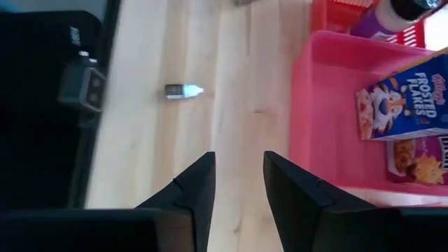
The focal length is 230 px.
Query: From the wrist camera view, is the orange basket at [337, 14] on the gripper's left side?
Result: No
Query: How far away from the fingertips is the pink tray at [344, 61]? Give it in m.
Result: Roughly 0.298 m
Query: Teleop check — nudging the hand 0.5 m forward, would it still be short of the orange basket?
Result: No
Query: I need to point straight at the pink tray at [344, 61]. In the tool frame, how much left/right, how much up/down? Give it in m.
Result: 0.166 m right; 0.025 m up
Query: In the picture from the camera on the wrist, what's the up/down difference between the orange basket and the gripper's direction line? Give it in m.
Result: 0.094 m up
